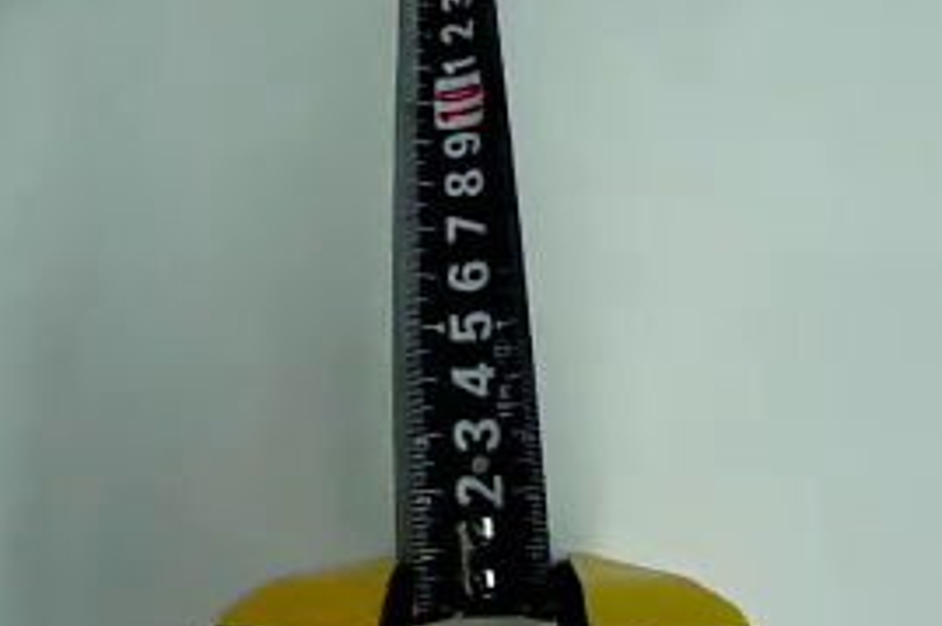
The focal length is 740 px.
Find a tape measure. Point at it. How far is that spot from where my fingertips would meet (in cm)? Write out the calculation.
Where the fingertips would meet: pixel (485, 553), depth ≈ 12.5 cm
Tape measure: pixel (478, 529), depth ≈ 11.3 cm
Ahead = object depth - fingertip depth = 11.3 - 12.5 = -1.2 cm
Right of the fingertips ≈ -0.2 cm
Down from the fingertips ≈ -1.0 cm
Distance = √(ahead² + right² + down²) = √((-1.2)² + (-0.2)² + (-1.0)²) = 1.6 cm
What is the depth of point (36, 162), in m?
0.173
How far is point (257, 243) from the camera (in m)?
0.160
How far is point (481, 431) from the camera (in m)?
0.121
